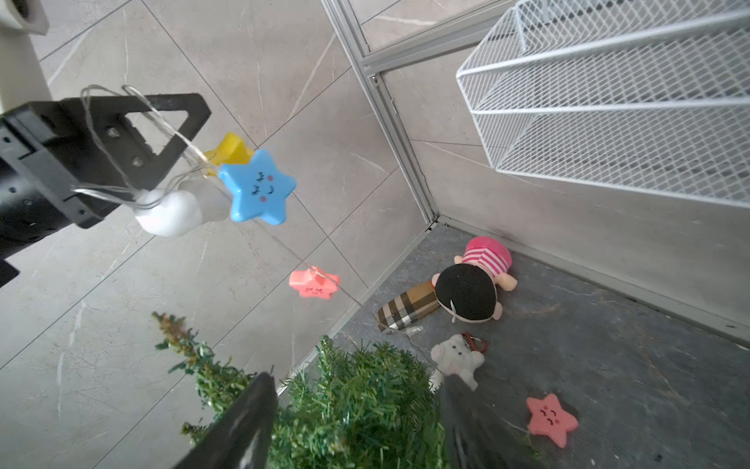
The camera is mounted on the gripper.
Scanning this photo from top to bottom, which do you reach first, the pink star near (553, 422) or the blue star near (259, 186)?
the blue star
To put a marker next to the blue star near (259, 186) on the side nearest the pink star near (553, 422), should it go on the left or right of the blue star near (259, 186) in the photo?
right
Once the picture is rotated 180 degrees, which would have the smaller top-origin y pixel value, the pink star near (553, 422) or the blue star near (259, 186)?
the pink star
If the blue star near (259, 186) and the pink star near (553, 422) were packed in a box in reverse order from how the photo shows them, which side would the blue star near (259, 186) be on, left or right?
right
